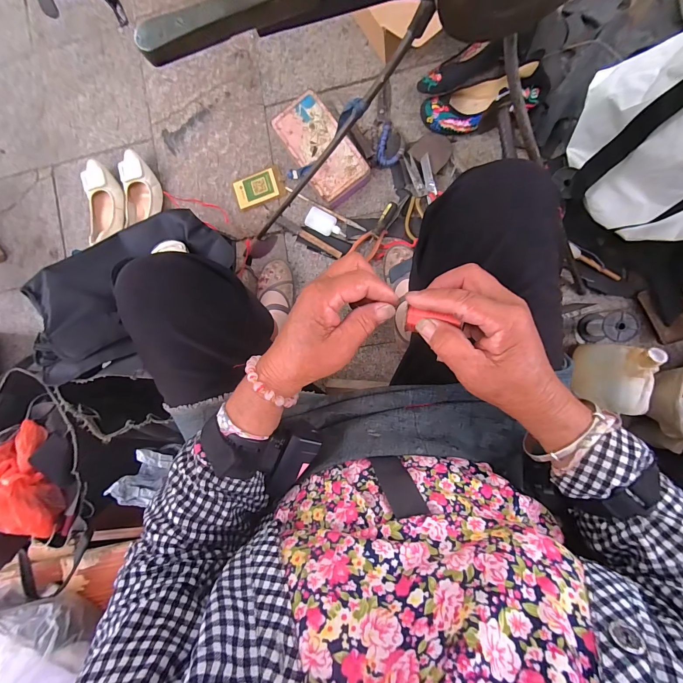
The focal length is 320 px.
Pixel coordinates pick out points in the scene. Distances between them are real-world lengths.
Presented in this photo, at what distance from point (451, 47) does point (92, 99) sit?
2.599 ft

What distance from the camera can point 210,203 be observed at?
0.735 meters

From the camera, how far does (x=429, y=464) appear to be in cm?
26.8

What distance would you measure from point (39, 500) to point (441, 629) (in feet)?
2.345

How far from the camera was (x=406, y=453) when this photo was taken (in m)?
0.281

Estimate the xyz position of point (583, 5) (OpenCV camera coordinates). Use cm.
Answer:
(45.6, -63.3, 60.6)

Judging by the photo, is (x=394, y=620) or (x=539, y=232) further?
(x=539, y=232)

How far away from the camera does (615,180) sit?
0.542 meters

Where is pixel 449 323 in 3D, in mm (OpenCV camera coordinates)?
(82, -14, 245)

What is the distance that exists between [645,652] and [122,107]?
3.646 ft

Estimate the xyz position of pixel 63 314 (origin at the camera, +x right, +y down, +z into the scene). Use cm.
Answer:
(-48.9, -4.7, 56.5)

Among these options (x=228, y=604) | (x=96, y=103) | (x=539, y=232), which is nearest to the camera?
(x=228, y=604)

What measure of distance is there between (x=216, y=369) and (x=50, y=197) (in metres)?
0.802

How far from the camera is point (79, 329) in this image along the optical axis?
55.9 centimetres

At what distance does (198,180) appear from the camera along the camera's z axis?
730 millimetres

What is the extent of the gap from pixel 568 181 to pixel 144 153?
877 millimetres

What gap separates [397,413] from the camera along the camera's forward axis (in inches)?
12.11

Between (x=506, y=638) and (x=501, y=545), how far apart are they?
0.051 m

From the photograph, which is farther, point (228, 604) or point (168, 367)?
point (168, 367)

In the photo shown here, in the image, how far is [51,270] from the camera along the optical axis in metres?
0.600

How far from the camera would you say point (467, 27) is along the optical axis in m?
0.311

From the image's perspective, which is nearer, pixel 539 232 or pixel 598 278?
pixel 539 232

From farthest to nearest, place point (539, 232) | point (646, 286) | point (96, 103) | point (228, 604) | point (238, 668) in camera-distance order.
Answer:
point (96, 103) > point (646, 286) > point (539, 232) > point (228, 604) > point (238, 668)
